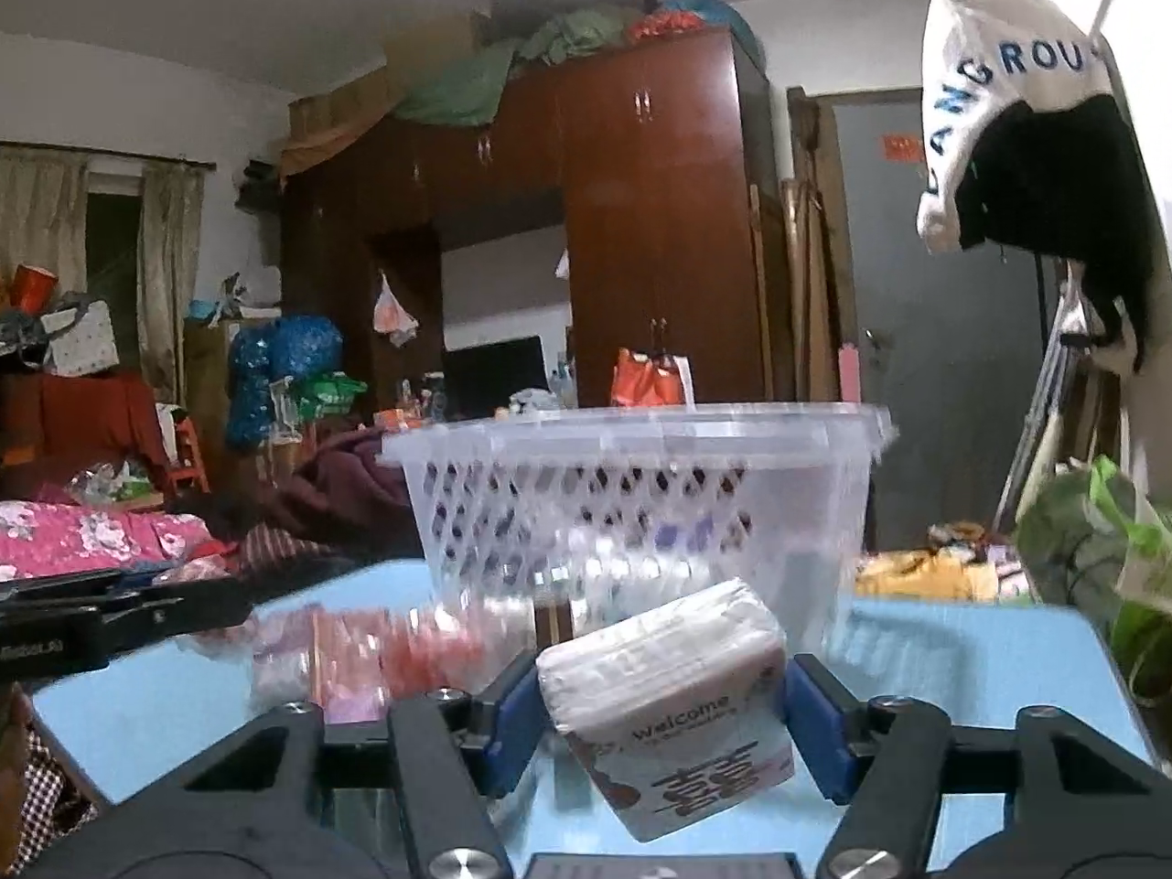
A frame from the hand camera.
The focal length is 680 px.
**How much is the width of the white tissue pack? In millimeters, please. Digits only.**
41

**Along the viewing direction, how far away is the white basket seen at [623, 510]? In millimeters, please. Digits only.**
324

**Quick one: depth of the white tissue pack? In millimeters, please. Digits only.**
119

